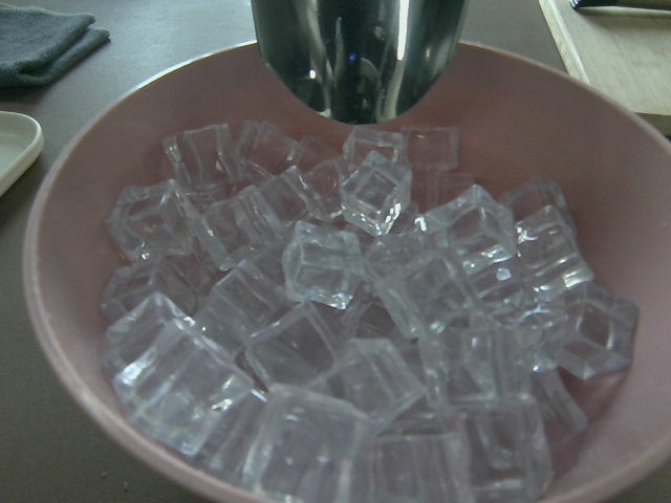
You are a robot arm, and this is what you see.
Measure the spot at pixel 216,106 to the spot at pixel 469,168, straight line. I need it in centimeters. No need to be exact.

Approx. 12 centimeters.

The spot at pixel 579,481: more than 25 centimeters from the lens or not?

No.

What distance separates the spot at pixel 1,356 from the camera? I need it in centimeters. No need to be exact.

Approx. 22 centimeters.

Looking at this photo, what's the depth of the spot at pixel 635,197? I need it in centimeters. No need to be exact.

Approx. 18 centimeters.

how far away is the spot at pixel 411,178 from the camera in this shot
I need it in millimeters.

Approx. 223 millimeters.

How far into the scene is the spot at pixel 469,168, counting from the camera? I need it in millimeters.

Approx. 231 millimeters.

